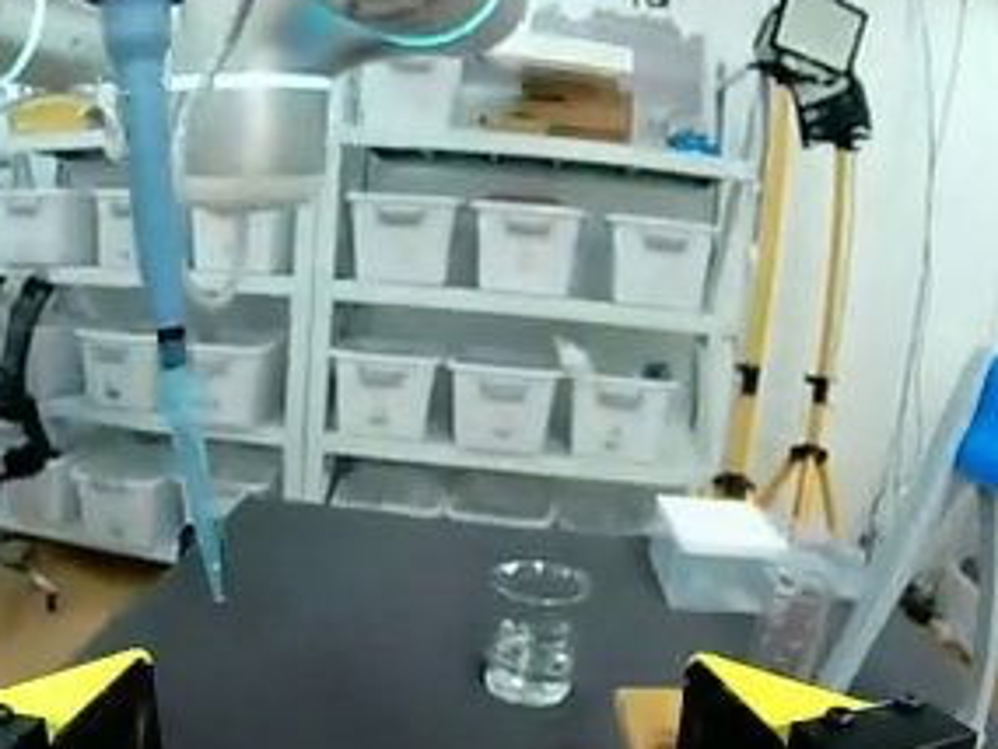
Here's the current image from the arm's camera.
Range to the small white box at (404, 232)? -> 189.7 centimetres
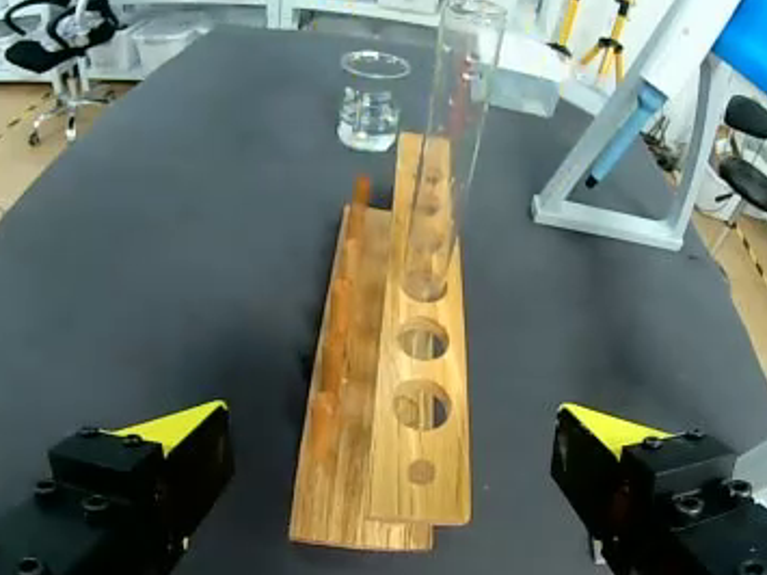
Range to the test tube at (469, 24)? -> 11.9 centimetres
